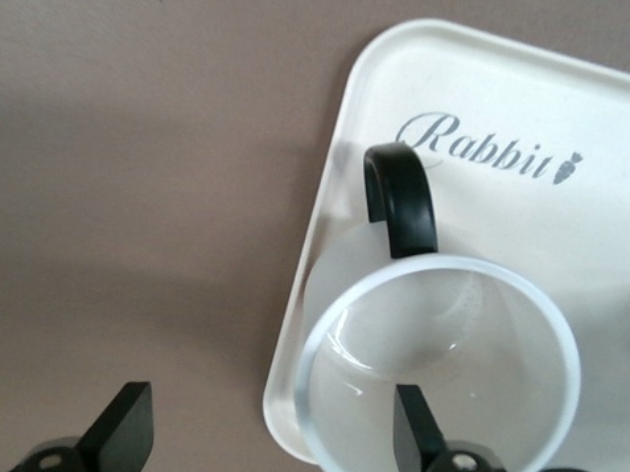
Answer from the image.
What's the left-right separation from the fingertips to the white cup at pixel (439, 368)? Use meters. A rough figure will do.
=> Right 0.08 m
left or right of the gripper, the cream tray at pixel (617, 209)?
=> Right
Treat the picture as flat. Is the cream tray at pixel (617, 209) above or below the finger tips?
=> Above
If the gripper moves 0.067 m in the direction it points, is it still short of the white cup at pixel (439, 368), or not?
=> Yes
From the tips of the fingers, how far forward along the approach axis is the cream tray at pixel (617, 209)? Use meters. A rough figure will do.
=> 0.09 m
